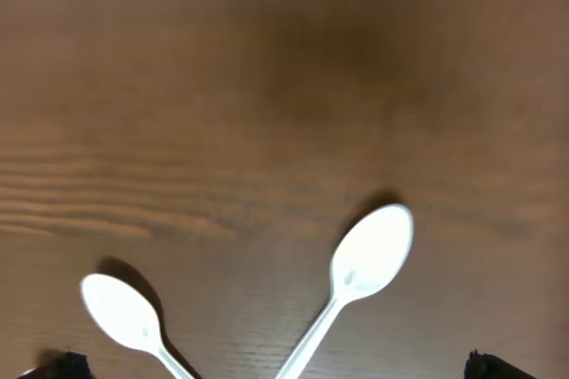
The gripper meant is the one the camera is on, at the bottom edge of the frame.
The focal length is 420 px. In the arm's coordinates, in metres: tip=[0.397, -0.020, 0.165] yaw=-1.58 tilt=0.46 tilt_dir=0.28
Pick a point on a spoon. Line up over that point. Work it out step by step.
Spoon: at (370, 253)
Where the gripper would land: (310, 278)
Gap right in the image ≈ 0.037 m
Gap up in the image ≈ 0.017 m
Image right, in the arm's axes = (cos(yaw), sin(yaw)) = (cos(-1.58), sin(-1.58)) = (-0.009, -1.000)
Image up, in the arm's axes = (-sin(yaw), cos(yaw)) = (1.000, -0.009)
Move = gap right · image right + gap up · image up = 0.037 · (-0.009, -1.000) + 0.017 · (1.000, -0.009) = (0.017, -0.037) m
New position = tip + move = (0.397, -0.020) + (0.017, -0.037) = (0.414, -0.057) m
Distance to move = √(0.017² + (-0.037)²) = 0.041 m
Lined up before the move (within 0.02 m)? 0.041 ≥ 0.02, so no
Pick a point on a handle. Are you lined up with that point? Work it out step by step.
Handle: at (294, 365)
Where the gripper would land: (310, 278)
Gap right in the image ≈ -0.009 m
Gap up in the image ≈ -0.058 m
Image right, in the arm's axes = (cos(yaw), sin(yaw)) = (cos(-1.58), sin(-1.58)) = (-0.009, -1.000)
Image up, in the arm's axes = (-sin(yaw), cos(yaw)) = (1.000, -0.009)
Move = gap right · image right + gap up · image up = -0.009 · (-0.009, -1.000) + (-0.058) · (1.000, -0.009) = (-0.058, 0.010) m
New position = tip + move = (0.397, -0.020) + (-0.058, 0.010) = (0.339, -0.010) m
Distance to move = √((-0.058)² + 0.010²) = 0.059 m
Lined up (within 0.02 m)? 0.059 ≥ 0.02, so no
